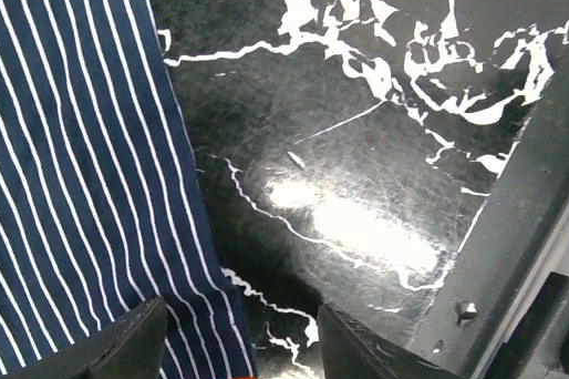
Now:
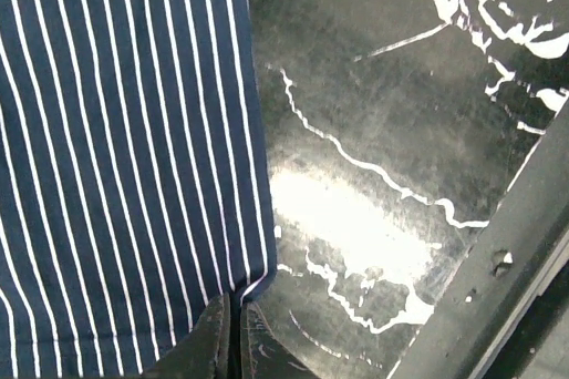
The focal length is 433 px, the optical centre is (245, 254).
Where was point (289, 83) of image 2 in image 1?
[235, 170]
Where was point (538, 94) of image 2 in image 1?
[478, 159]
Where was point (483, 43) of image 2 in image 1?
[419, 117]
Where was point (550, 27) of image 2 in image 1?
[483, 96]
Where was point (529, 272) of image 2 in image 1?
[494, 319]
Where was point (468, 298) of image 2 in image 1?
[436, 350]
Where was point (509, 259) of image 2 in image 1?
[473, 309]
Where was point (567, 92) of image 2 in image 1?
[506, 155]
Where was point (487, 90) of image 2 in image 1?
[428, 160]
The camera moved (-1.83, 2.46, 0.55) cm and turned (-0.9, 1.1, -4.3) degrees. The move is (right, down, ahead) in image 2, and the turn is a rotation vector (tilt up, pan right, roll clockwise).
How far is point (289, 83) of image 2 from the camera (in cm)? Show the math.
Same point in image 1: (235, 170)
Lens distortion: small
With the camera's turn undone = (235, 170) rotated by (0.9, -1.1, 4.3) degrees = (233, 162)
Disparity in y = 162 - 83 = 79 px
Pixels from centre = 162 - 254 = -92 px
Depth = (focal length * move down - pixels from centre * move ahead) / disparity = (433 * 2.46 - (-92) * 0.55) / 79 = (1065.18 - (-50.6)) / 79 = 1115.78 / 79 = 14.1 cm
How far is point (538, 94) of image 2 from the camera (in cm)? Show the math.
Same point in image 1: (478, 159)
Lens distortion: small
With the camera's turn undone = (478, 159) rotated by (0.9, -1.1, 4.3) degrees = (475, 170)
Disparity in y = 170 - 94 = 76 px
Pixels from centre = 170 - 254 = -84 px
Depth = (focal length * move down - pixels from centre * move ahead) / disparity = (433 * 2.46 - (-84) * 0.55) / 76 = (1065.18 - (-46.2)) / 76 = 1111.38 / 76 = 14.6 cm
